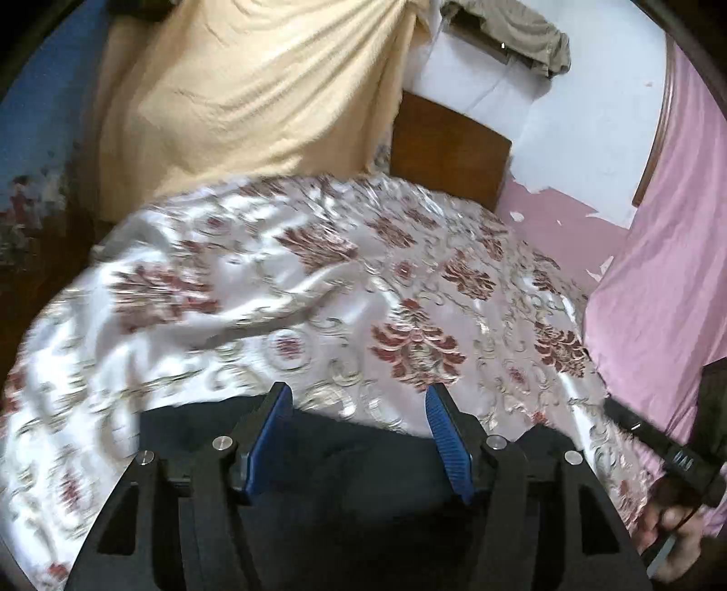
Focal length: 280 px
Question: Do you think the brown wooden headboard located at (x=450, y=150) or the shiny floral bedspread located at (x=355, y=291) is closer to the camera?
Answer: The shiny floral bedspread is nearer the lens.

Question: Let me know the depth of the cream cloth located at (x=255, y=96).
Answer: The cream cloth located at (x=255, y=96) sits about 26.5 inches away.

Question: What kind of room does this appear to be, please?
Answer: A bedroom

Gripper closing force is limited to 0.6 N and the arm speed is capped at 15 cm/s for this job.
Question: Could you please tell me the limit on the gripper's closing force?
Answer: The gripper's closing force is limited to 0.6 N.

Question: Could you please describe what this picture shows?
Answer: A gripper with blue-padded fingers is held over black fabric on a bed with a shiny floral cover, with a cream cloth draped behind it, a pink curtain to the right, and a hand near another black device at the right edge.

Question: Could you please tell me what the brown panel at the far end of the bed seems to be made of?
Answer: It seems to be made of wood.

